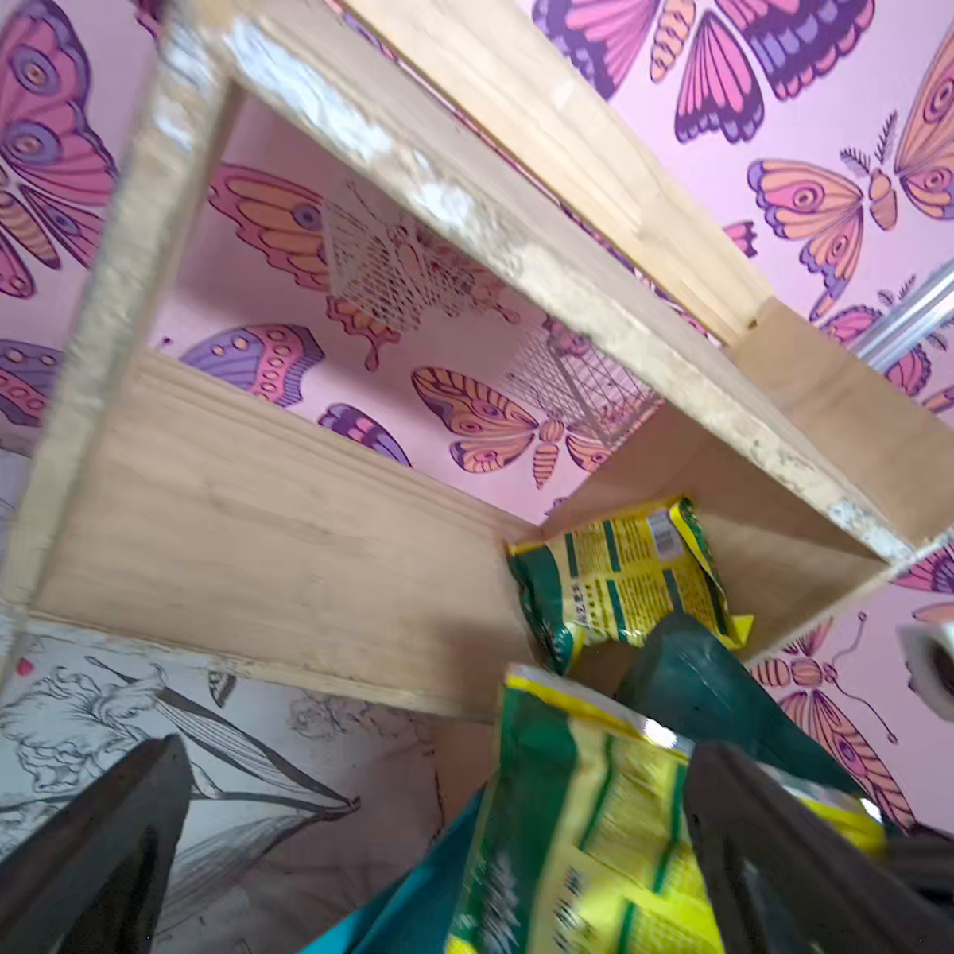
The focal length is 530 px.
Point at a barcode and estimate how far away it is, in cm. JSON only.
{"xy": [666, 538], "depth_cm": 38.3}
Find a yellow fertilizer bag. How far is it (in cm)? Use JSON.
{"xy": [603, 581], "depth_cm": 38.6}
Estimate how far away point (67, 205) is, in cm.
40.5
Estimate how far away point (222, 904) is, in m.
0.360
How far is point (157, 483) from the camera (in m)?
0.279
